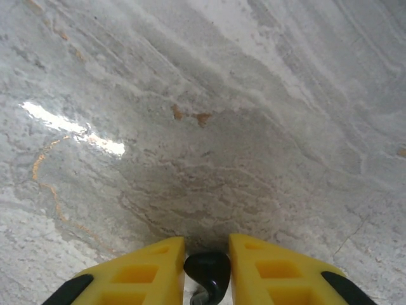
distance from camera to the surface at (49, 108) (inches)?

2.8 inches

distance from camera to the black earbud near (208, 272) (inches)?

3.4 inches

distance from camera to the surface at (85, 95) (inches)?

2.8 inches

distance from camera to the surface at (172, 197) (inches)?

3.3 inches

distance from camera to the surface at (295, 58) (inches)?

2.7 inches

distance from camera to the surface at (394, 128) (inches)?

3.1 inches

